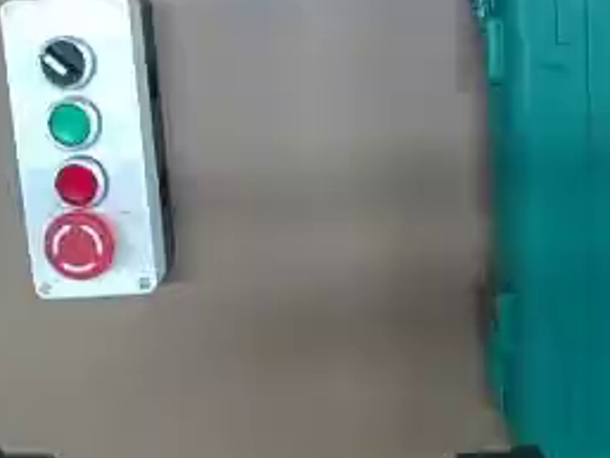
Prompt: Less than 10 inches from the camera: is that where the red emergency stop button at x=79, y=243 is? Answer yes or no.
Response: No

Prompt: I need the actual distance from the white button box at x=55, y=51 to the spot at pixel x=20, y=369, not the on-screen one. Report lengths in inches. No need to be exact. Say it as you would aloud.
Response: Nine inches

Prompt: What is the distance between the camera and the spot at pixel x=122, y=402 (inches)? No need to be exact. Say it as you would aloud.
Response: Twenty-four inches

